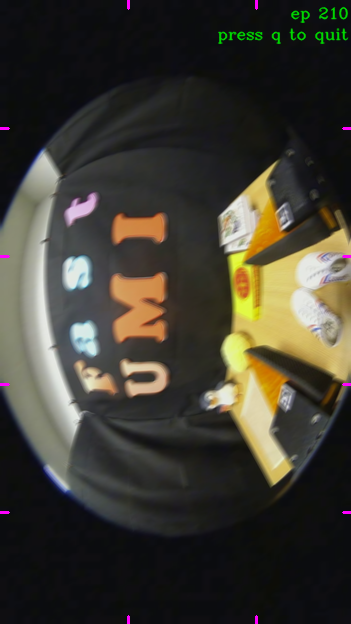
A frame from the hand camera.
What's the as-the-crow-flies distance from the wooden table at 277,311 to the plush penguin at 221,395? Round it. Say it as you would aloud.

fifty centimetres

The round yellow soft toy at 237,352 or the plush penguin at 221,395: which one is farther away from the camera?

the plush penguin

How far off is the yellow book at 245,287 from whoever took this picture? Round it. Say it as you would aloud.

fifty-four centimetres

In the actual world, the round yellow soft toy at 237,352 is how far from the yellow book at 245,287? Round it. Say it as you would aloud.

twenty-five centimetres

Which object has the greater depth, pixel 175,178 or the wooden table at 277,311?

pixel 175,178

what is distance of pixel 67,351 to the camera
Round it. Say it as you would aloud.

seventy-eight centimetres

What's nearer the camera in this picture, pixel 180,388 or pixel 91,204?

pixel 91,204

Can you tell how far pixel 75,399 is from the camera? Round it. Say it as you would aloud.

eighty-eight centimetres

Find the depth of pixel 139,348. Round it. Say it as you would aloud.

eighty-four centimetres

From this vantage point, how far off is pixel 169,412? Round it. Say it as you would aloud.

ninety-six centimetres

